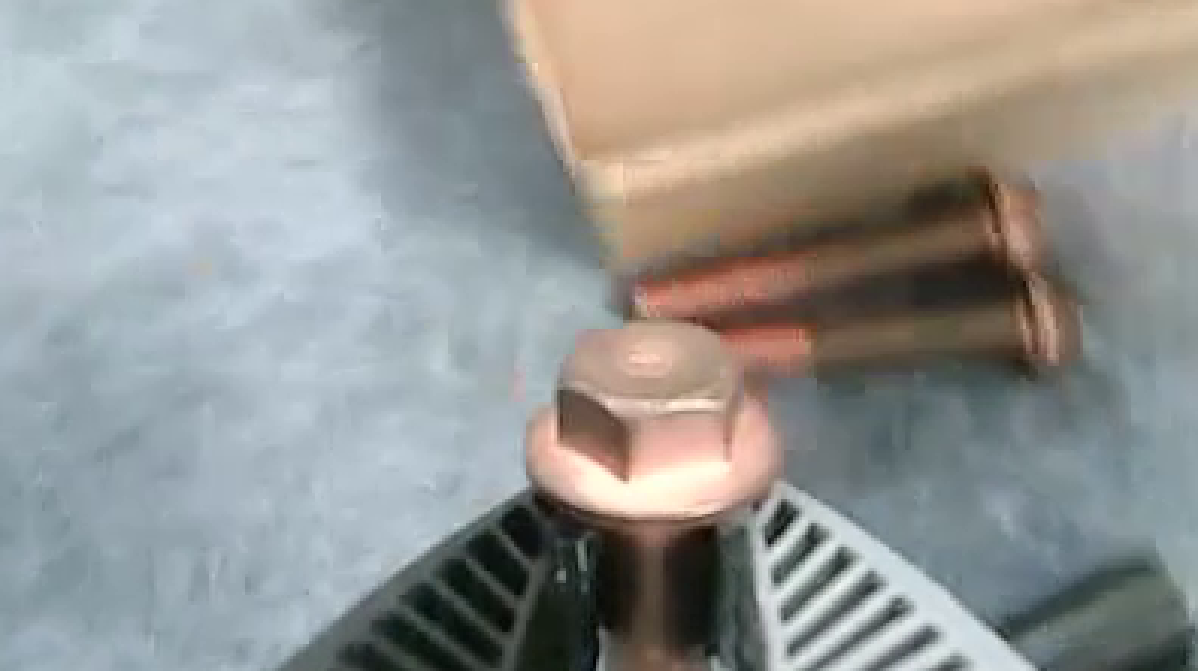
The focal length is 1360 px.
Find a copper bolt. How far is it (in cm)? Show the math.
Pixel: (996, 228)
Edges: (643, 281), (1038, 217)
Size in the image = sqrt((1038 - 643)^2 + (281 - 217)^2) = 400 px
Actual size ≈ 7.1 cm
Distance = focal length * actual size / size in the image = 1360 * 7.1 / 400 = 24.1 cm
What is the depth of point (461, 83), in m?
0.262
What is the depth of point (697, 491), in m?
0.112
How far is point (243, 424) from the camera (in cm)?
24.8
